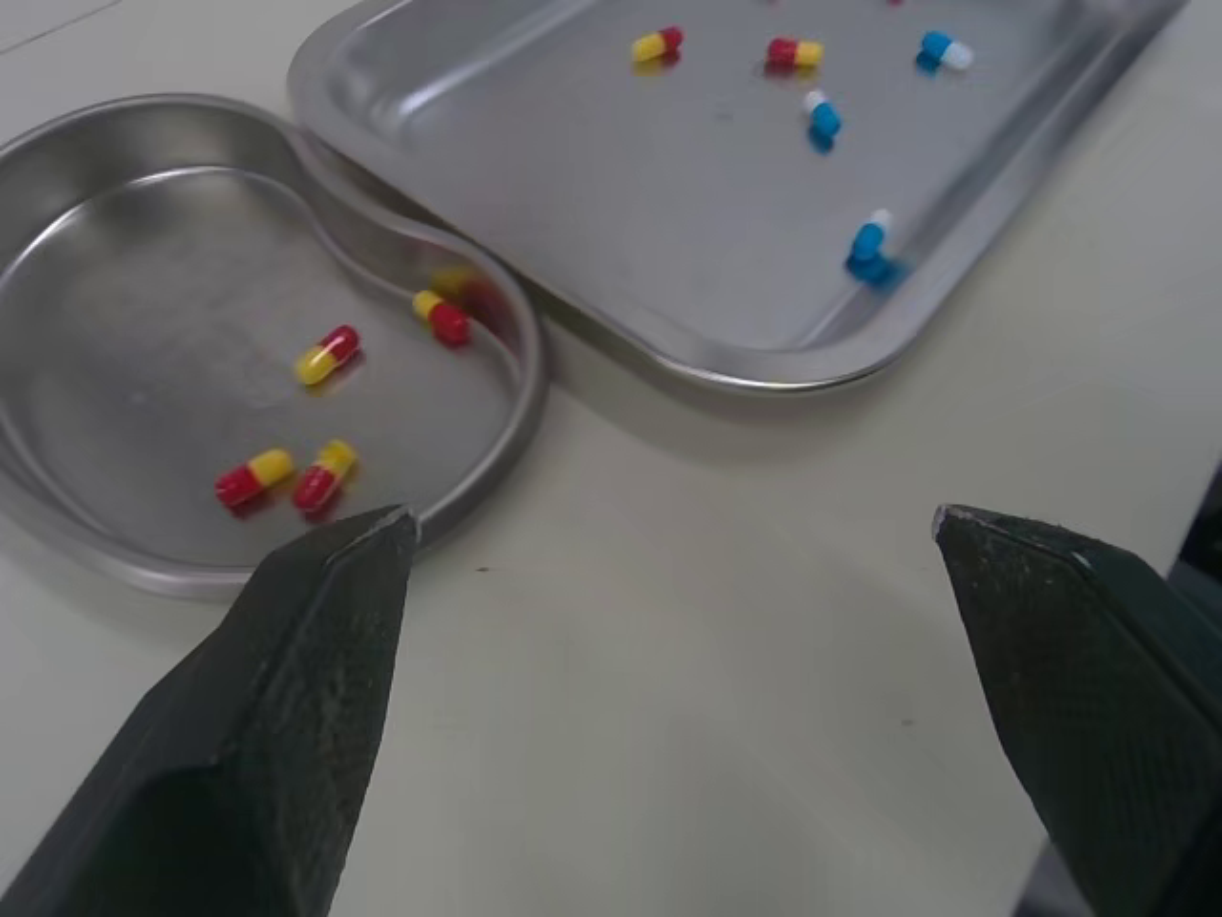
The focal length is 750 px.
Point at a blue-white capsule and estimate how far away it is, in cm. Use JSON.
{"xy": [940, 46], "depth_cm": 28.5}
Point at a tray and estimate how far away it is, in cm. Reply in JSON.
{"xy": [736, 281], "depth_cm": 22.6}
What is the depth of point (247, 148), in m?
0.235
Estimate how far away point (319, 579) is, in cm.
7.2
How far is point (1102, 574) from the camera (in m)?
0.072
